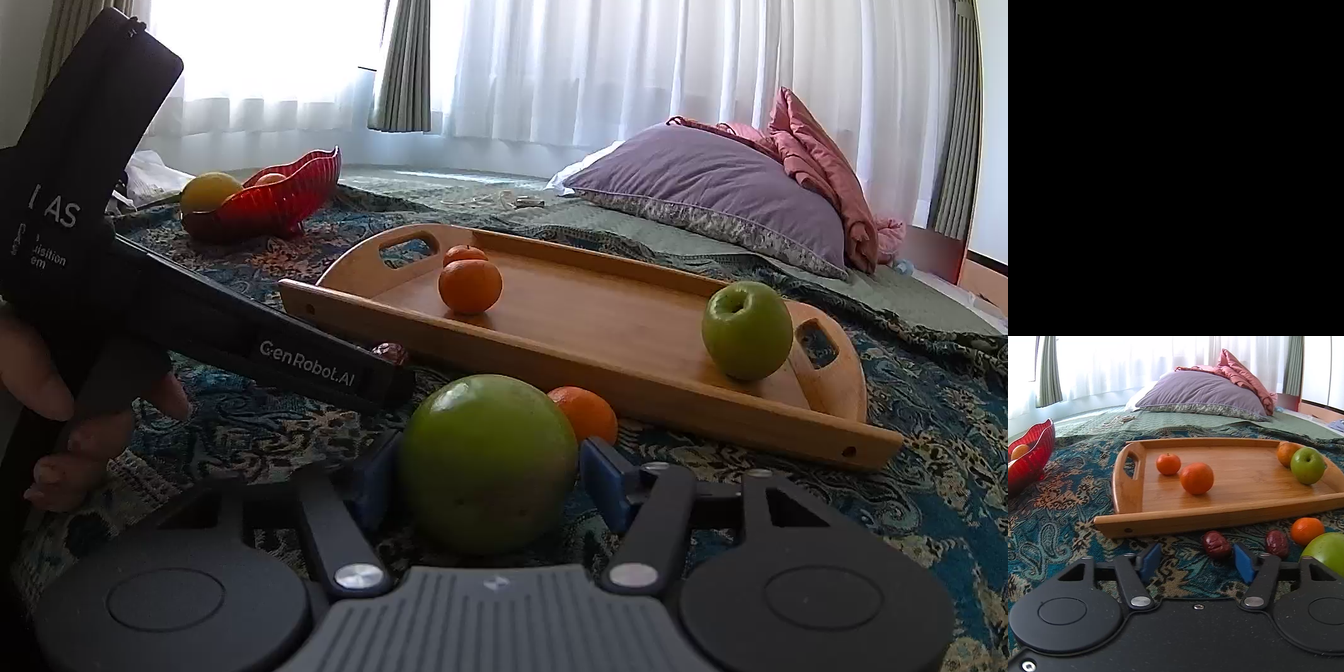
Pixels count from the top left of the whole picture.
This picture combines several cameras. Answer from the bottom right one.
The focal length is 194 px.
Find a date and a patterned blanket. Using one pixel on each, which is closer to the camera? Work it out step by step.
Date: pixel (1216, 544), depth ≈ 15.6 cm
Patterned blanket: pixel (1057, 516), depth ≈ 19.3 cm
Depths: 15.6 < 19.3
Answer: date
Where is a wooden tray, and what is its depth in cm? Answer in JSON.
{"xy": [1251, 514], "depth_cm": 18.7}
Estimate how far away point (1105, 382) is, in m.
1.249
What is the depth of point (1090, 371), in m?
1.149
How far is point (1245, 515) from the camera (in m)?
0.187
